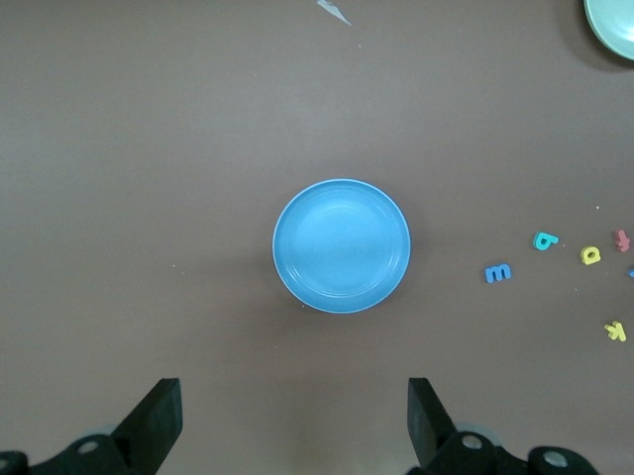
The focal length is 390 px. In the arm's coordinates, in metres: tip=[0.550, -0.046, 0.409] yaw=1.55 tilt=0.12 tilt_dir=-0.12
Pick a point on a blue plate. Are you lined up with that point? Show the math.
Blue plate: at (342, 235)
Going straight down, the gripper lands at: (316, 226)
Gap right in the image ~ 0.037 m
Gap up in the image ~ -0.014 m
Image right, in the arm's axes = (cos(yaw), sin(yaw)) = (cos(1.55), sin(1.55)) = (0.021, 1.000)
Image up, in the arm's axes = (-sin(yaw), cos(yaw)) = (-1.000, 0.021)
Move = gap right * image right + gap up * image up = 0.037 * (0.021, 1.000) + (-0.014) * (-1.000, 0.021) = (0.015, 0.037) m
New position = tip + move = (0.550, -0.046) + (0.015, 0.037) = (0.565, -0.009) m
Length of the move = sqrt(0.015**2 + 0.037**2) = 0.040 m
Lined up (within 0.02 m)? 0.040 >= 0.02, so no
